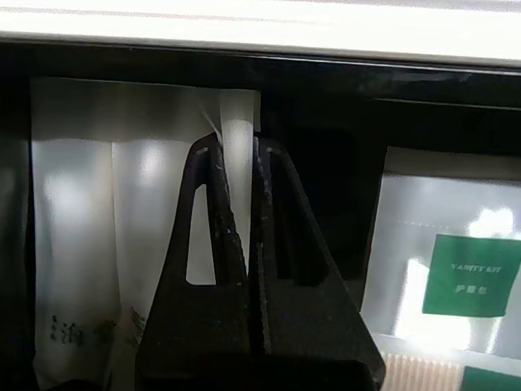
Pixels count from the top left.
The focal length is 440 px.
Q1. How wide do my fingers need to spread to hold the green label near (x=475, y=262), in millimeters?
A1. about 28 mm

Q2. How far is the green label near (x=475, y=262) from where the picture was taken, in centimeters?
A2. about 14.1 cm

